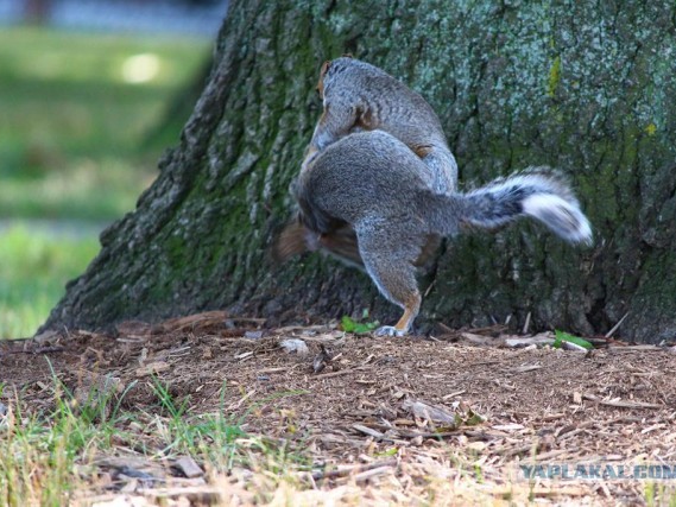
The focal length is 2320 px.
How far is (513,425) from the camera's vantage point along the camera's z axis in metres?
7.36

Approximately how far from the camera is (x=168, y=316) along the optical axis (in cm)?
1033

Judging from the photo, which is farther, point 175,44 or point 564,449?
point 175,44

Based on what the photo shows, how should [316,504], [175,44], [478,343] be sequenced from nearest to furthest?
[316,504]
[478,343]
[175,44]

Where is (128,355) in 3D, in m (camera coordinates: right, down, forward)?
(-0.80, 0.39, 8.88)

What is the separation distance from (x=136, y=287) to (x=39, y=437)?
3.62 metres

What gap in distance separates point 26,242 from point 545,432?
1106 centimetres

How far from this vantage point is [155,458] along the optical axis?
22.4 feet

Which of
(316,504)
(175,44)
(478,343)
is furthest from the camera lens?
(175,44)

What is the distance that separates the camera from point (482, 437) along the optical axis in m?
7.22

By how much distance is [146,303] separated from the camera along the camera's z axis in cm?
1047

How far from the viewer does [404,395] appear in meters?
7.67

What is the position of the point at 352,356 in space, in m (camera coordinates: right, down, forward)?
(0.05, 0.37, 8.32)

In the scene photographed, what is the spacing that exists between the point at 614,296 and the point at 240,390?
87.3 inches

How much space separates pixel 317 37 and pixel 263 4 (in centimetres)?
32

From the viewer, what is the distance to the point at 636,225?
9.23 meters

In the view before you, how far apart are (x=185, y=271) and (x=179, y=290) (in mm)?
100

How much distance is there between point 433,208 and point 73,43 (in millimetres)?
40040

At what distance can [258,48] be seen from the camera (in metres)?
10.4

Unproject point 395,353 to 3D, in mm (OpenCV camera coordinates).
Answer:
(205, 359, 8352)

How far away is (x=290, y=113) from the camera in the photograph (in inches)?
410

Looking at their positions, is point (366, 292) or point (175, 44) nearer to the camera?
point (366, 292)

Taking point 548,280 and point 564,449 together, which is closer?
point 564,449
